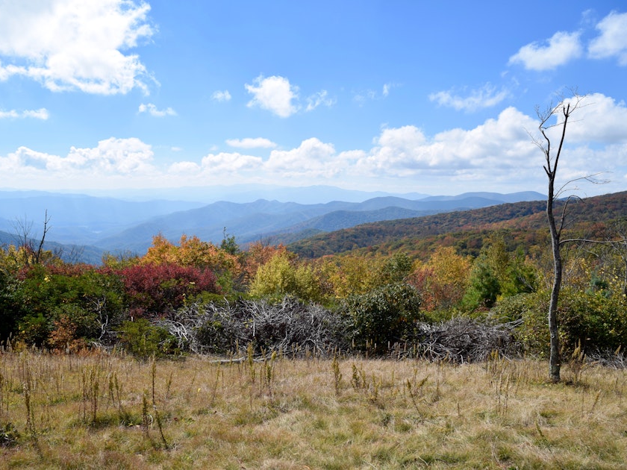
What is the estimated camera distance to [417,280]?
1192 inches

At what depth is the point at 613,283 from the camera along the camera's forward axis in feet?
41.1

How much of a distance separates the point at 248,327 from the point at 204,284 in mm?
4242

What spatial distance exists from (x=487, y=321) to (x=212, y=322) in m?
8.15

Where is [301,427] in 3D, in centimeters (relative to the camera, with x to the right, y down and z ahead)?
(-17, 263, 483)

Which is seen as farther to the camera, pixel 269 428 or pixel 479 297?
pixel 479 297

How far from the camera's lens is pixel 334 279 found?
2377 cm

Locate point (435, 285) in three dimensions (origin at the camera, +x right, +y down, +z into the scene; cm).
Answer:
(1089, 455, 3199)

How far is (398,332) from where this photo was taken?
1041 centimetres

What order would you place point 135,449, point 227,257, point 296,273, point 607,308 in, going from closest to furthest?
point 135,449, point 607,308, point 296,273, point 227,257

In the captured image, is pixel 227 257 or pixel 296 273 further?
pixel 227 257

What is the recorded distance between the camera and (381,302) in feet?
33.9

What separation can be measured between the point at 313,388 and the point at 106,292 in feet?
26.5

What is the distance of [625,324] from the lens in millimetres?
8846

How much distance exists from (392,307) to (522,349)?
3.62 meters

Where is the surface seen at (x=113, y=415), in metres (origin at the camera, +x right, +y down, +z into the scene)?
(-2.84, 2.56, 4.96)

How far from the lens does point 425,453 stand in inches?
163

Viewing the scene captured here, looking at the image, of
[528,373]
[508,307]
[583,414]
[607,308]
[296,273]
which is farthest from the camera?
[296,273]

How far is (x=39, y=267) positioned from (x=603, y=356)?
53.6ft

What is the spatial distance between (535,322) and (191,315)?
9600 millimetres

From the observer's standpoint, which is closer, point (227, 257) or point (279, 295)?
point (279, 295)

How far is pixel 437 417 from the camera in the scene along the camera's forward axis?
5167 mm

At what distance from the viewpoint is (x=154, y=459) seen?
393 centimetres
